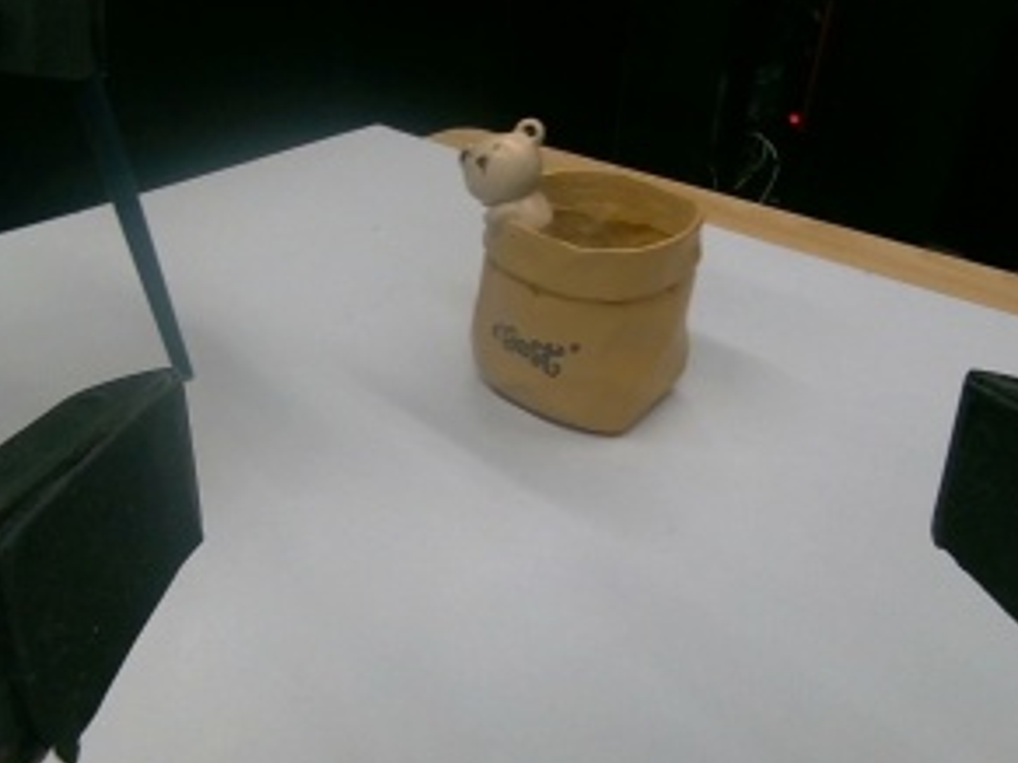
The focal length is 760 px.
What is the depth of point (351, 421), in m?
0.296
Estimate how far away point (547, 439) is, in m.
0.285
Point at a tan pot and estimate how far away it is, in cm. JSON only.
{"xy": [585, 281], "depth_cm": 25.0}
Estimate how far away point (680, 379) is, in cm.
31.5
